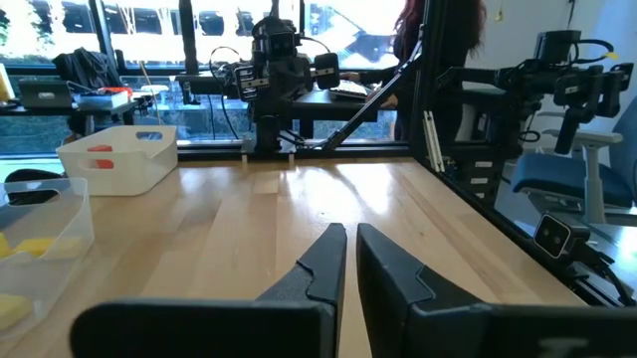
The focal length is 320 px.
Roughly how far is point (x=448, y=131) from point (x=258, y=205) in the actual scene? 58.1 cm
Tell me if point (x=32, y=264) is nearer to the camera than 50 cm. True or false? true
How far does point (x=448, y=131) lie from the point of view of this shot? 86.4 cm
From the camera's point of view, which is nearer: point (x=258, y=205) or point (x=210, y=151)? point (x=258, y=205)
